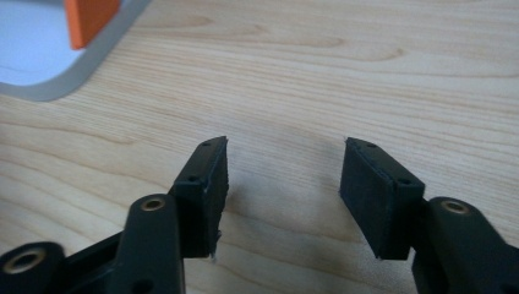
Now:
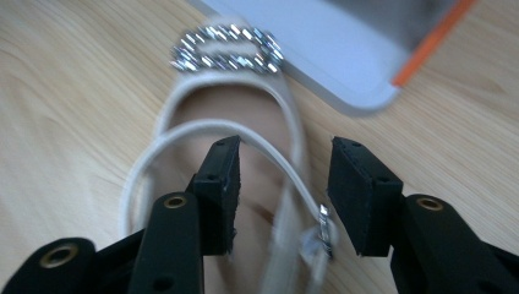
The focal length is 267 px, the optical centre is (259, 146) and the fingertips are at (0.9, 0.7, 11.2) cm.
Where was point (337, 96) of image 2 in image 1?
[5, 82]
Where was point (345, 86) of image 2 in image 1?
[22, 69]
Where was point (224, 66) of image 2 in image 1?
out of view
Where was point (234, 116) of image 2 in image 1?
out of view
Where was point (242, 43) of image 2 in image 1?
out of view
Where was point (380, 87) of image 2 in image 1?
[62, 56]
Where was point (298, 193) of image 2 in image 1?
out of view
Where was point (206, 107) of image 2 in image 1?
out of view
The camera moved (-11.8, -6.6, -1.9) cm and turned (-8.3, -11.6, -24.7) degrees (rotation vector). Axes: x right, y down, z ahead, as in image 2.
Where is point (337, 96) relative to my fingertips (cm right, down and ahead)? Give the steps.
Same point in image 1: (5, 82)
Lens distortion: small
Without the rotation = (5, 82) rotated by (8.3, 11.6, 24.7) degrees = (129, -31)
Disparity in x = 129 - 337 = -208 px
Pixels from centre = 129 - 259 = -130 px
Depth = (focal length * move right - pixels from centre * move ahead) / disparity = (267 * (-11.8) - (-130) * (-1.9)) / (-208) = (-3150.6 - 247) / (-208) = -3397.6 / (-208) = 16.3 cm
Right of the camera = (x - centre x) * depth / focal length = (337 - 259) * 16.3 / 267 = 4.8 cm
Down from the camera = (y - centre y) * depth / focal length = (96 - 146) * 16.3 / 267 = -3.1 cm
From the fingertips = (right, down, depth) - fingertips = (4.8, -3.1, 16.3) - (0.9, 0.7, 11.2) = (3.9, -3.8, 5.1) cm
Would the fingertips close on that exact spot? no
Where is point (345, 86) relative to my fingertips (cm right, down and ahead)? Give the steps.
Same point in image 1: (22, 69)
Lens distortion: small
Without the rotation = (22, 69) rotated by (8.3, 11.6, 24.7) degrees = (146, -39)
Disparity in x = 146 - 345 = -199 px
Pixels from centre = 146 - 259 = -113 px
Depth = (focal length * move right - pixels from centre * move ahead) / disparity = (267 * (-11.8) - (-113) * (-1.9)) / (-199) = (-3150.6 - 214.7) / (-199) = -3365.3 / (-199) = 16.9 cm
Right of the camera = (x - centre x) * depth / focal length = (345 - 259) * 16.9 / 267 = 5.4 cm
Down from the camera = (y - centre y) * depth / focal length = (86 - 146) * 16.9 / 267 = -3.8 cm
From the fingertips = (right, down, depth) - fingertips = (5.4, -3.8, 16.9) - (0.9, 0.7, 11.2) = (4.5, -4.5, 5.7) cm
Would the fingertips close on that exact spot? no
